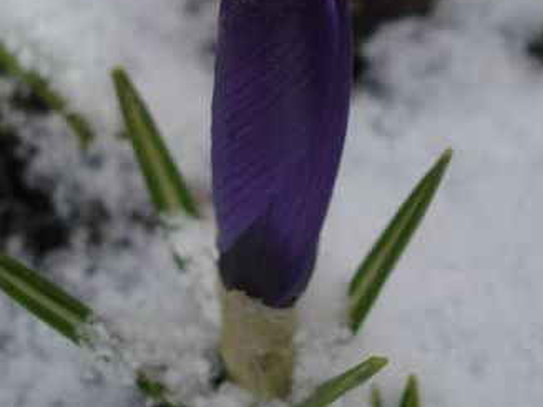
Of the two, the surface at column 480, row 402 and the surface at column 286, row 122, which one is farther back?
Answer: the surface at column 480, row 402
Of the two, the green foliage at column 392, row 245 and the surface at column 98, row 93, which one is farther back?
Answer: the surface at column 98, row 93
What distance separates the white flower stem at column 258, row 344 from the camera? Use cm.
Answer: about 10.8 cm
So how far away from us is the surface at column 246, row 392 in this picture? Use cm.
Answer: about 11.4 cm
